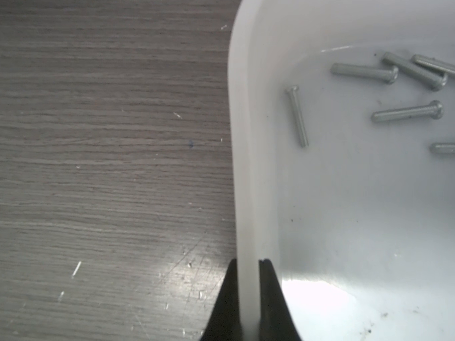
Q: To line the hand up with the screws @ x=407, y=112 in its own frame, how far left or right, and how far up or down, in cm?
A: 8.3 to the right, 4.6 up
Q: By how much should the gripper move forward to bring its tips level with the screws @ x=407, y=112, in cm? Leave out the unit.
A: 5.6
